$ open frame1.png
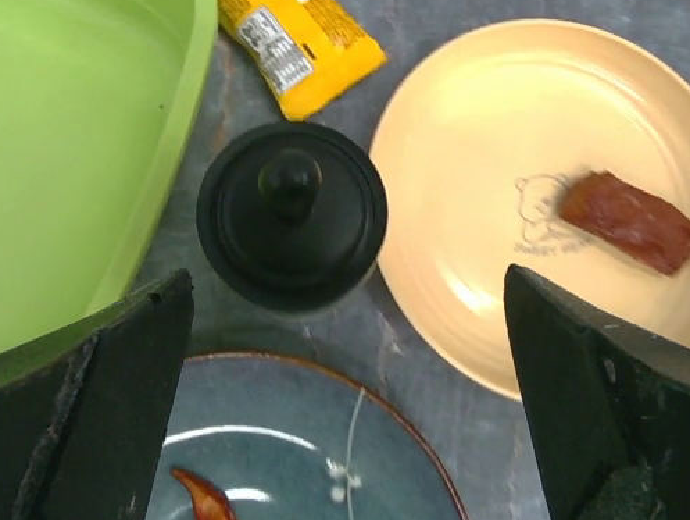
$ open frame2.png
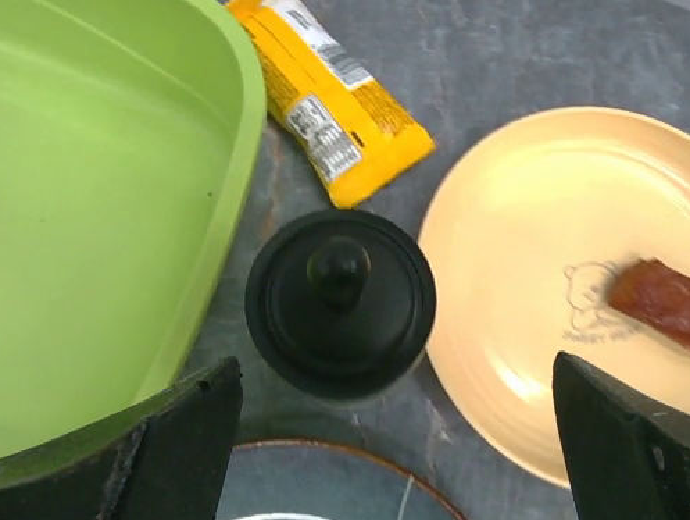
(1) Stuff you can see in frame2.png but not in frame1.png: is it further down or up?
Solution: Up
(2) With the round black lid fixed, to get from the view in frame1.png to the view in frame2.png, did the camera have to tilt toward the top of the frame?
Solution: Yes
